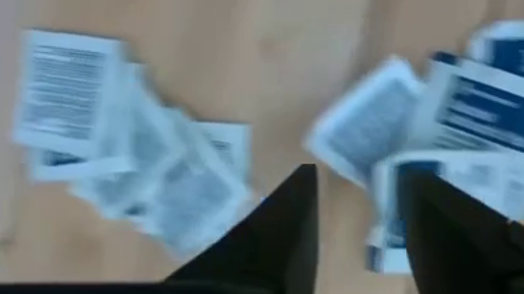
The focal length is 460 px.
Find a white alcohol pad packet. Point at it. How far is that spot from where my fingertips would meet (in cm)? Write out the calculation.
Where the fingertips would meet: pixel (369, 190), depth ~ 10.9 cm
White alcohol pad packet: pixel (357, 133), depth ~ 17.1 cm
Forward = object depth - fingertip depth = 17.1 - 10.9 = 6.2 cm
Right of the fingertips ~ 0.2 cm
Down from the fingertips ~ -1.1 cm
Total distance = sqrt(forward**2 + right**2 + down**2) = sqrt(6.2**2 + 0.2**2 + (-1.1)**2) = 6.3 cm
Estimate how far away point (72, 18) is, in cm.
19.6
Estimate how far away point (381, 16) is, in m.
0.174
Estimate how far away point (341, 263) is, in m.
0.183
